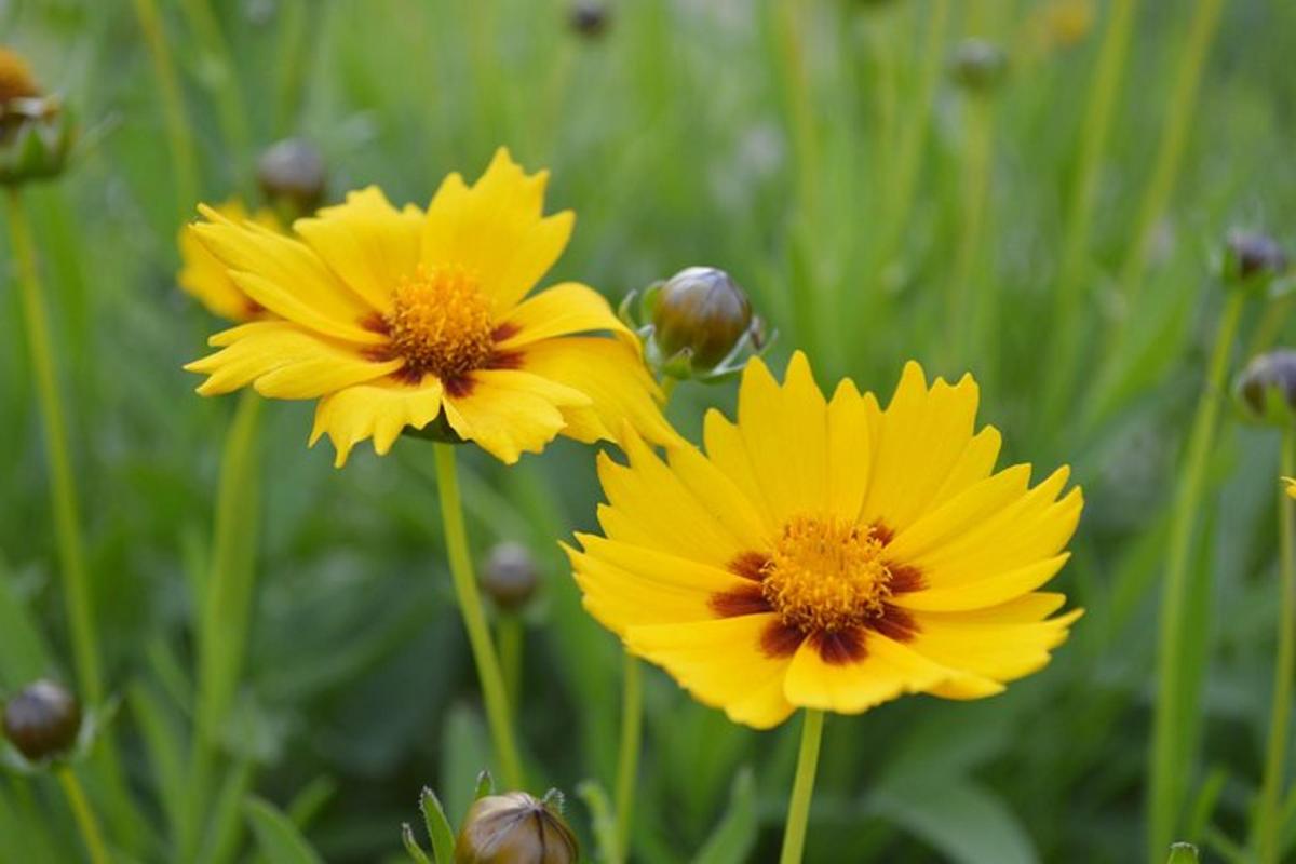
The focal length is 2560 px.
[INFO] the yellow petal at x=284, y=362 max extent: 2.0 centimetres
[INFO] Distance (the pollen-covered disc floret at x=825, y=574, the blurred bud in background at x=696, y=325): 3.0 centimetres
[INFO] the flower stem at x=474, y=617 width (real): 0.2 centimetres
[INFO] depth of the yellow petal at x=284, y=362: 23.6 centimetres
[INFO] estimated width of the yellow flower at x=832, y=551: 4.5 centimetres
